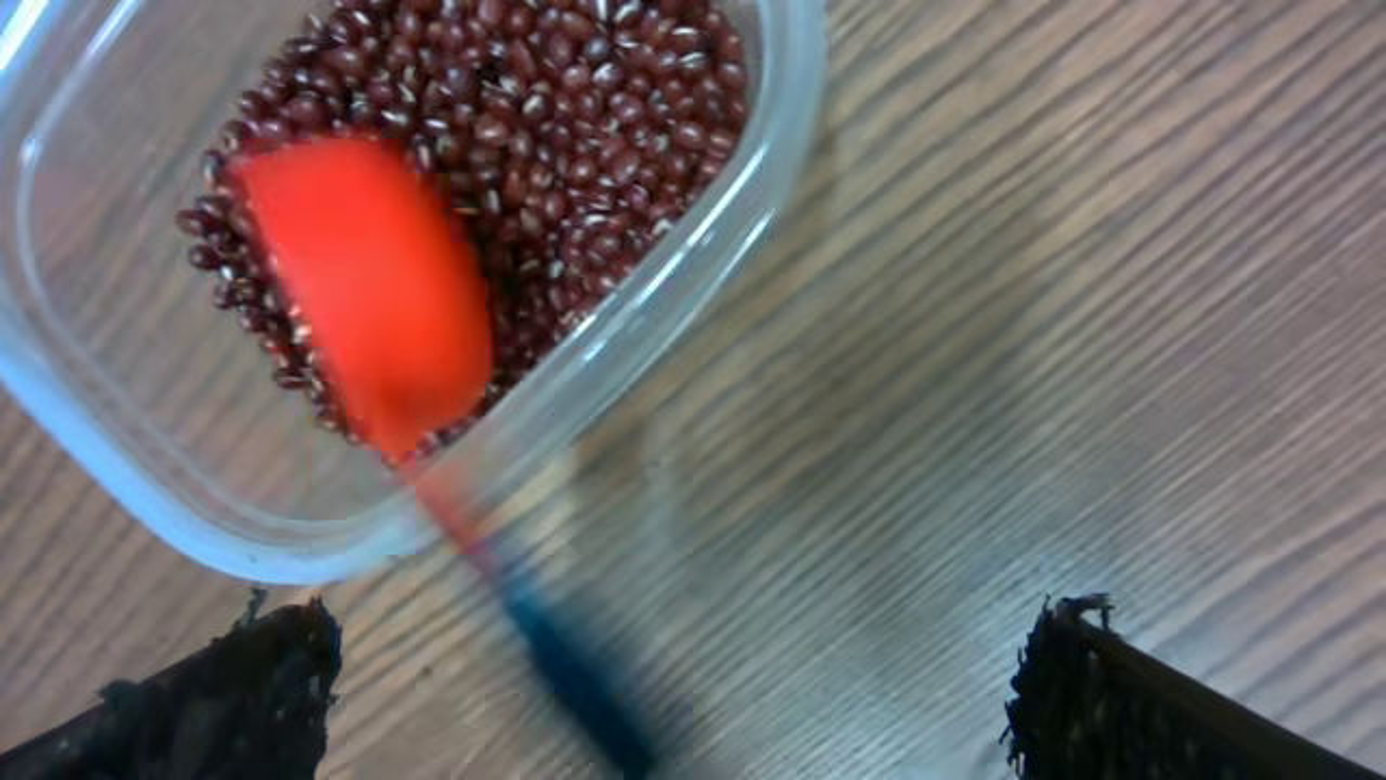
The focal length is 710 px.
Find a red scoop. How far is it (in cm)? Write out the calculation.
Pixel: (356, 282)
Opposite edges: (320, 139), (444, 425)
Apparent span = sqrt((444 - 320)**2 + (425 - 139)**2) = 312 px
Actual span ~ 6.8 cm
Depth = focal length * actual span / apparent span = 710 * 6.8 / 312 = 15.5 cm
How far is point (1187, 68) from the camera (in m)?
0.169
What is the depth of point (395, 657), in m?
0.214
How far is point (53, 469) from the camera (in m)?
0.217
